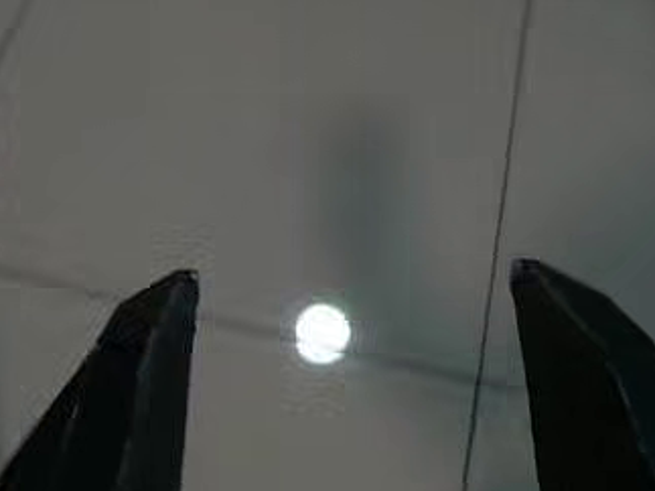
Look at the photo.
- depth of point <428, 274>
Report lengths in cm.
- 78.8 cm
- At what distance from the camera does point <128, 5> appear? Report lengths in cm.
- 85.3 cm
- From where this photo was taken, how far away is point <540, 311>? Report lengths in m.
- 0.105 m
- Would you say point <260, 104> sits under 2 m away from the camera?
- Yes
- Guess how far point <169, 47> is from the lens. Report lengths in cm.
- 84.0 cm
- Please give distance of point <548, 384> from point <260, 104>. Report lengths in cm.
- 74.9 cm
